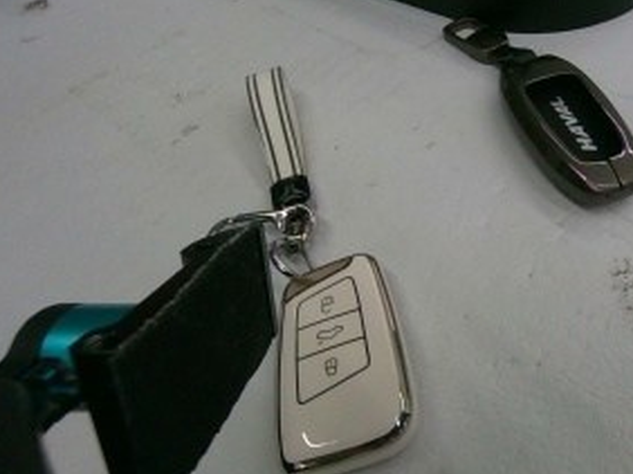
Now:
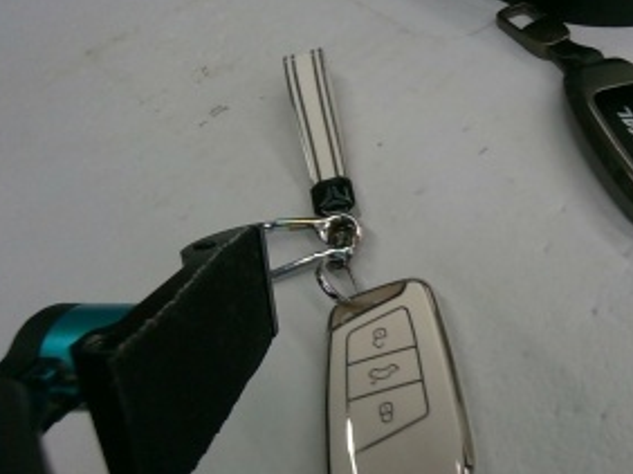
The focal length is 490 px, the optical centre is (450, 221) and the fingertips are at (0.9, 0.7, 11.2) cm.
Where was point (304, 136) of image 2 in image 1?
[264, 142]
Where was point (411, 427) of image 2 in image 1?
[353, 378]
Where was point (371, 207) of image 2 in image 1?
[327, 201]
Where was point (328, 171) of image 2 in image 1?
[287, 171]
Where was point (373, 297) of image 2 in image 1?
[323, 272]
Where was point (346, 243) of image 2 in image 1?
[302, 231]
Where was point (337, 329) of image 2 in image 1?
[290, 300]
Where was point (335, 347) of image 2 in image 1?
[287, 315]
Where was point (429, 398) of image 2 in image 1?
[370, 351]
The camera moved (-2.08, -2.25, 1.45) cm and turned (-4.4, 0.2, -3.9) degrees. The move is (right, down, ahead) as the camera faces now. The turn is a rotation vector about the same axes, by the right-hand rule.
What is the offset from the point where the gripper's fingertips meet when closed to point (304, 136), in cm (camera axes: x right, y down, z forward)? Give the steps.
Match in image 1: (264, 142)
Lens distortion: small
Without the rotation = (264, 142) rotated by (4.4, -0.2, 3.9) degrees = (266, 90)
Parallax in y = 90 - 136 = -46 px
Pixels from centre = 90 - 221 = -131 px
Depth = (focal length * move down - pixels from centre * move ahead) / parallax = (490 * (-2.25) - (-131) * 1.45) / (-46) = (-1102.5 - (-189.95)) / (-46) = -912.55 / (-46) = 19.8 cm
Right of the camera = (x - centre x) * depth / focal length = (304 - 450) * 19.8 / 490 = -5.9 cm
Down from the camera = (y - centre y) * depth / focal length = (136 - 221) * 19.8 / 490 = -3.4 cm
Offset = (right, down, depth) - fingertips = (-5.9, -3.4, 19.8) - (0.9, 0.7, 11.2) = (-6.8, -4.1, 8.6) cm
Would the fingertips close on that exact spot? no
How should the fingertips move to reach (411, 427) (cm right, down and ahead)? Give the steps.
Match in image 1: (353, 378)
Lens distortion: small
Without the rotation = (353, 378) rotated by (4.4, -0.2, 3.9) degrees = (344, 331)
Parallax in y = 331 - 427 = -96 px
Pixels from centre = 331 - 221 = 110 px
Depth = (focal length * move down - pixels from centre * move ahead) / parallax = (490 * (-2.25) - 110 * 1.45) / (-96) = (-1102.5 - 159.5) / (-96) = -1262 / (-96) = 13.1 cm
Right of the camera = (x - centre x) * depth / focal length = (411 - 450) * 13.1 / 490 = -1.0 cm
Down from the camera = (y - centre y) * depth / focal length = (427 - 221) * 13.1 / 490 = 5.5 cm
Offset = (right, down, depth) - fingertips = (-1.0, 5.5, 13.1) - (0.9, 0.7, 11.2) = (-1.9, 4.8, 1.9) cm
Would the fingertips close on that exact spot? no
